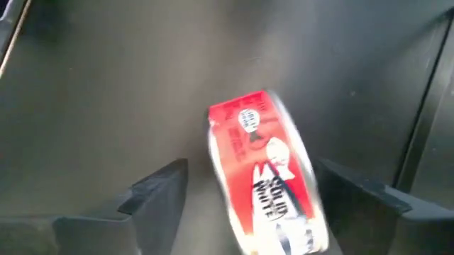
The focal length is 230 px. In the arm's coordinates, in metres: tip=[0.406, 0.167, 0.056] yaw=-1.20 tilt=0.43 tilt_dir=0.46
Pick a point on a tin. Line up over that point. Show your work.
Tin: at (262, 170)
Spot straight below the gripper: (252, 166)
Error right in the picture ≈ 0.002 m
Error up in the picture ≈ 0.002 m
Picture right, in the arm's axes = (cos(yaw), sin(yaw)) = (cos(-1.20), sin(-1.20)) = (0.362, -0.932)
Picture up, in the arm's axes = (-sin(yaw), cos(yaw)) = (0.932, 0.362)
Move = error right · picture right + error up · picture up = 0.002 · (0.362, -0.932) + 0.002 · (0.932, 0.362) = (0.003, -0.001) m
New position = tip + move = (0.406, 0.167) + (0.003, -0.001) = (0.409, 0.166) m
Length of the move = √(0.003² + (-0.001)²) = 0.003 m
Lined up to begin with (within 0.02 m)? 0.003 < 0.02, so yes
